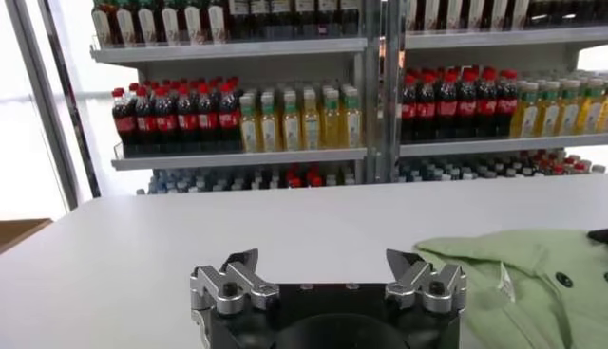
pixel of the shirt: (532,284)
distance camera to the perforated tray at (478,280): no perforated tray in this image
